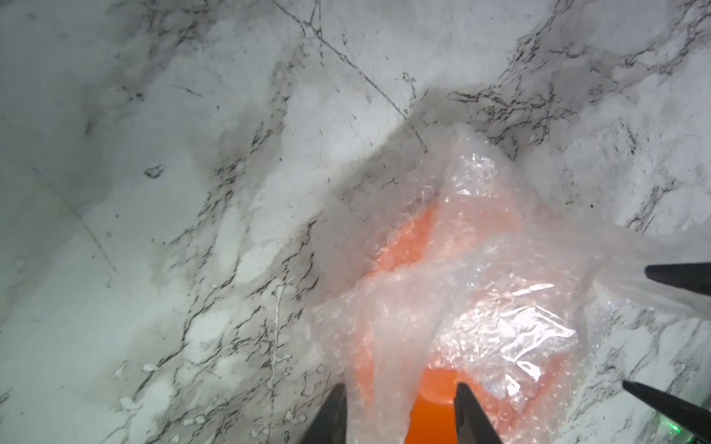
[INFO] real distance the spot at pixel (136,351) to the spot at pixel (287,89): 13.9 cm.
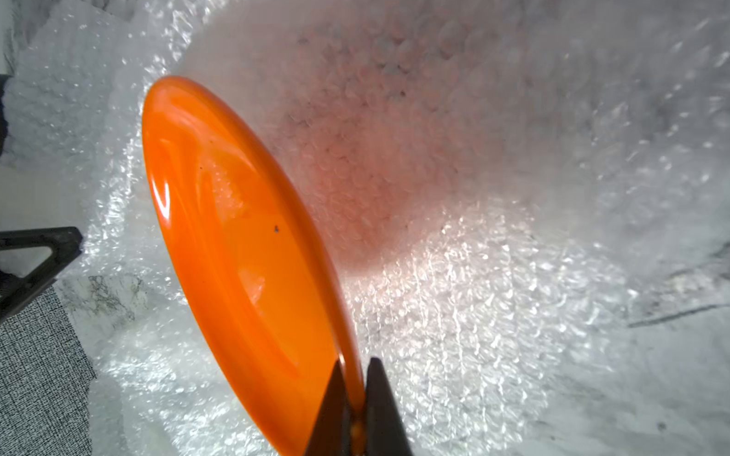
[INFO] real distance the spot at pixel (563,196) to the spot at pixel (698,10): 6.0 cm.
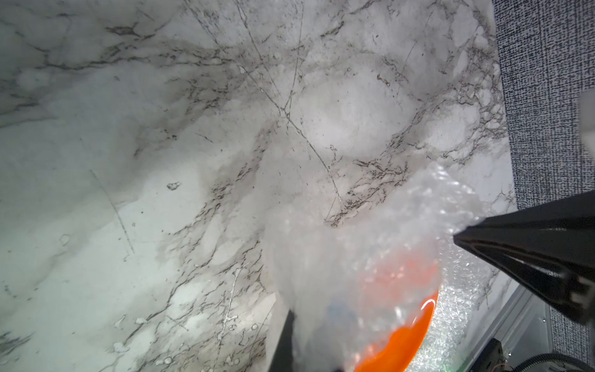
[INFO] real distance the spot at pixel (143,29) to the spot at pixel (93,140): 6.9 cm.
